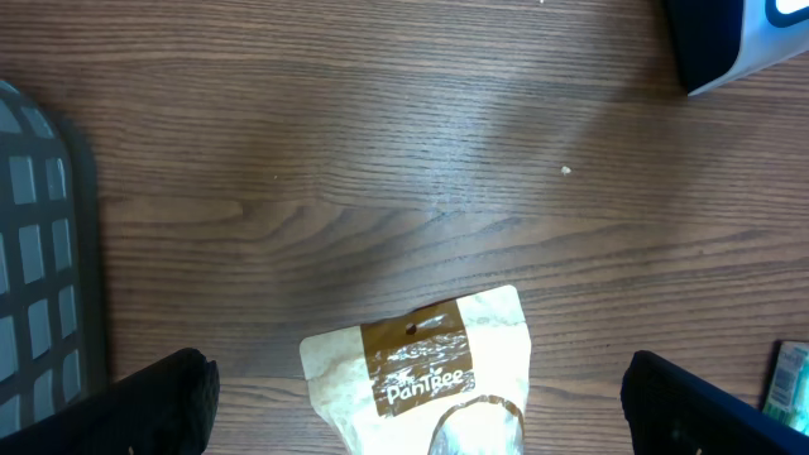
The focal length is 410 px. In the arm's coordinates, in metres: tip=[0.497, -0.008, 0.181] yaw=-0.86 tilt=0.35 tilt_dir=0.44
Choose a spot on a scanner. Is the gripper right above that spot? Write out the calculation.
Scanner: pixel (746, 46)
Spot straight below the gripper: (378, 245)
Gap right in the picture ≈ 0.194 m
Gap up in the picture ≈ 0.117 m
Picture right, in the arm's axes = (cos(yaw), sin(yaw)) = (cos(-0.86), sin(-0.86)) = (0.652, -0.758)
Picture up, in the arm's axes = (-sin(yaw), cos(yaw)) = (0.758, 0.652)
Move = gap right × picture right + gap up × picture up = 0.194 × (0.652, -0.758) + 0.117 × (0.758, 0.652) = (0.215, -0.071) m
Goal = tip + move = (0.497, -0.008) + (0.215, -0.071) = (0.712, -0.079) m
Distance to move = √(0.215² + (-0.071)²) = 0.226 m
Lined up (within 0.02 m)? 0.226 ≥ 0.02, so no
